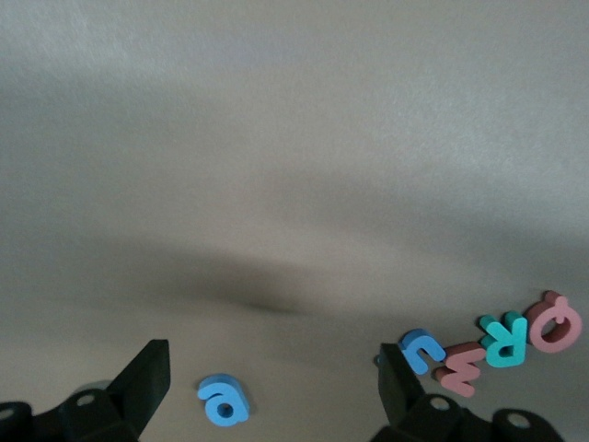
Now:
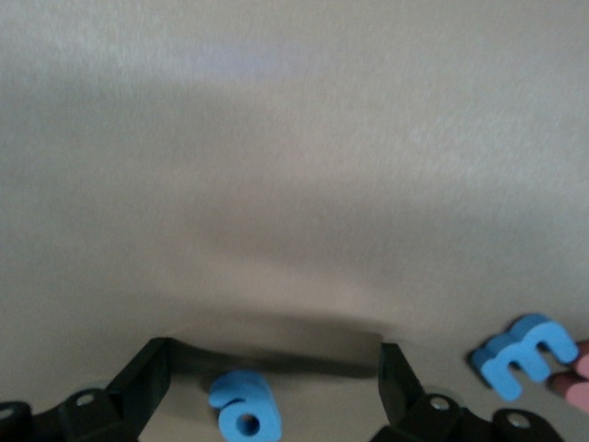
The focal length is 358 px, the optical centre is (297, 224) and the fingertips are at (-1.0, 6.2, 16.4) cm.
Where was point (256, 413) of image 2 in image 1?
[231, 402]
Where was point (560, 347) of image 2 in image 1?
[432, 351]
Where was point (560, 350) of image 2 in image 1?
[431, 353]
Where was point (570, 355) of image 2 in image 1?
[440, 356]
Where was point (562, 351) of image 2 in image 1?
[434, 353]
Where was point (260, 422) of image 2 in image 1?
[234, 408]
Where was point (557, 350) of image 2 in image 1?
[430, 353]
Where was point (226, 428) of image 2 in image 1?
[210, 412]
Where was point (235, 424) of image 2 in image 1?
[216, 409]
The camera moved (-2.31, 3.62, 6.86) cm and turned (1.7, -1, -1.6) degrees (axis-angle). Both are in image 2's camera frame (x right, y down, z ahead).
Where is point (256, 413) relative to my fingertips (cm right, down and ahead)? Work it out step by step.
Match in image 1: (231, 402)
Lens distortion: small
Without the rotation = (231, 402) rotated by (-1.7, 1, 1.6) degrees = (231, 413)
Parallax in x = 231 − 256 = -25 px
Pixels from centre = 231 − 297 = -66 px
Depth = (focal length × move right − pixels from centre × move ahead) / parallax = (358 × (-2.31) − (-66) × 6.86) / (-25) = (-826.98 − (-452.76)) / (-25) = -374.22 / (-25) = 15.0 cm
Right of the camera = (x − centre x) × depth / focal length = (256 − 297) × 15.0 / 358 = -1.7 cm
Down from the camera = (y − centre y) × depth / focal length = (413 − 224) × 15.0 / 358 = 7.9 cm
From the fingertips = (right, down, depth) − fingertips = (-1.7, 7.9, 15.0) − (-1.0, 6.2, 16.4) = (-0.7, 1.7, -1.4) cm
Between the fingers? maybe
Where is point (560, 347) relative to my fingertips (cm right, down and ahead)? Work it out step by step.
Match in image 1: (432, 351)
Lens distortion: small
Without the rotation = (432, 351) rotated by (-1.7, 1, 1.6) degrees = (437, 368)
Parallax in x = 437 − 560 = -123 px
Pixels from centre = 437 − 297 = 140 px
Depth = (focal length × move right − pixels from centre × move ahead) / parallax = (358 × (-2.31) − 140 × 6.86) / (-123) = (-826.98 − 960.4) / (-123) = -1787.38 / (-123) = 14.5 cm
Right of the camera ≈ 10.8 cm
Down from the camera ≈ 5.1 cm
From the fingertips = (right, down, depth) − fingertips = (10.8, 5.1, 14.5) − (-1.0, 6.2, 16.4) = (11.8, -1.1, -1.9) cm
Between the fingers? no
